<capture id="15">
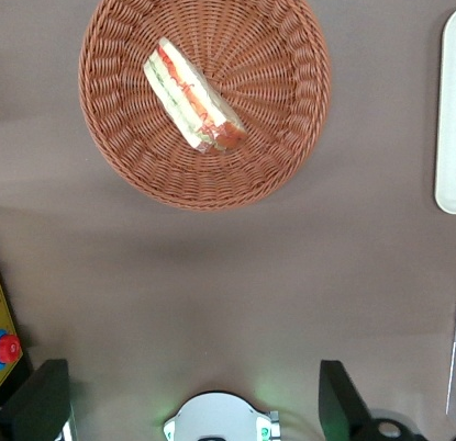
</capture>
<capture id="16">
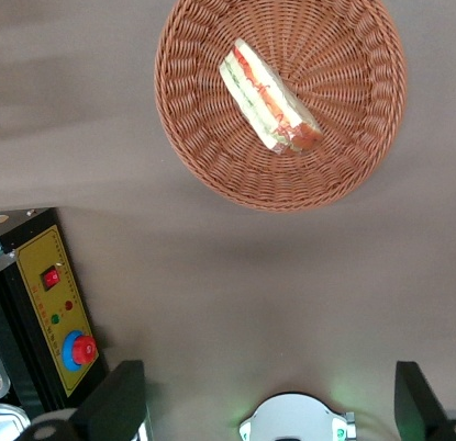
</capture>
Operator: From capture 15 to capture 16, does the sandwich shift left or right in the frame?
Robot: right
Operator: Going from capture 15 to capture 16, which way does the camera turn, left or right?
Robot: left
